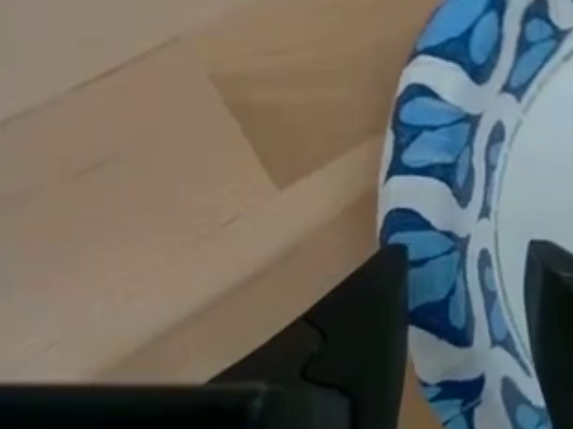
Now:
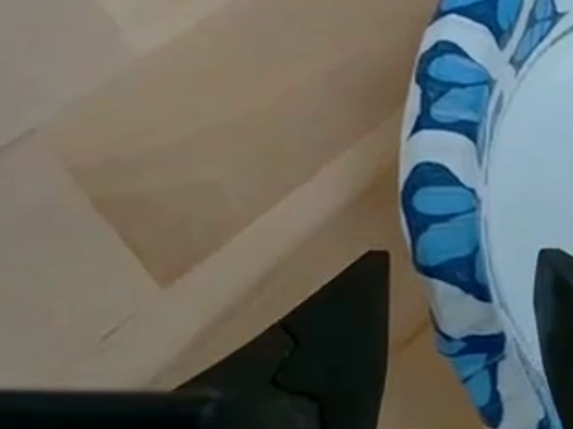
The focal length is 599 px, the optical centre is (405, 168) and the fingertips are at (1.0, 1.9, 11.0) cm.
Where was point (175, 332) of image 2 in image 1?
[287, 230]
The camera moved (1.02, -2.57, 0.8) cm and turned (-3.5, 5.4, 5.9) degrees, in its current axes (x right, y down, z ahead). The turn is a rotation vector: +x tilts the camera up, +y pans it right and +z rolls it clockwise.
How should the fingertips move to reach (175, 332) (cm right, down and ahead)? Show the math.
Same point in image 1: (287, 230)
Lens distortion: small
Without the rotation = (287, 230) rotated by (3.5, -5.4, -5.9) degrees = (233, 209)
Shift in y = 209 - 332 = -123 px
Pixels from centre = 209 - 168 = 41 px
Depth = (focal length · move down - pixels from centre · move ahead) / shift = (599 · (-2.57) - 41 · 0.8) / (-123) = (-1539.43 - 32.8) / (-123) = -1572.23 / (-123) = 12.8 cm
Right of the camera = (x - centre x) · depth / focal length = (175 - 405) · 12.8 / 599 = -4.9 cm
Down from the camera = (y - centre y) · depth / focal length = (332 - 168) · 12.8 / 599 = 3.5 cm
Offset = (right, down, depth) - fingertips = (-4.9, 3.5, 12.8) - (1.0, 1.9, 11.0) = (-5.9, 1.6, 1.8) cm
If I closed now, would that point be between the fingertips? no
